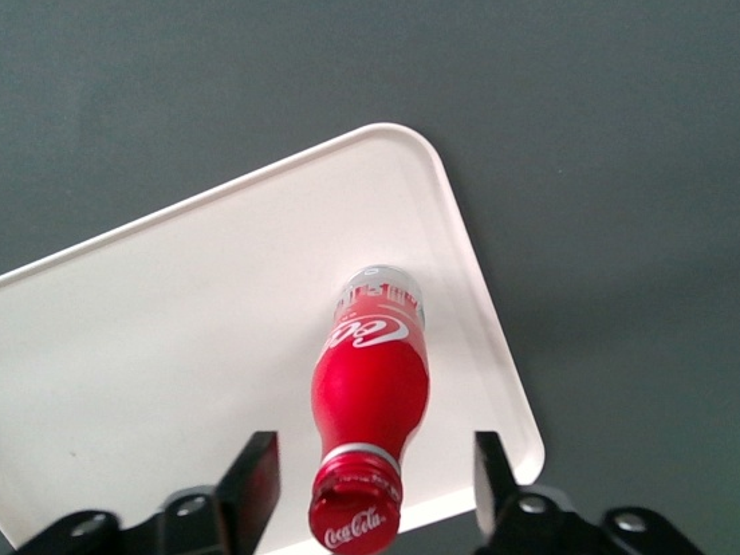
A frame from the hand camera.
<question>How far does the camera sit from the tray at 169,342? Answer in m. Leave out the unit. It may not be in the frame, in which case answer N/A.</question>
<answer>0.334</answer>
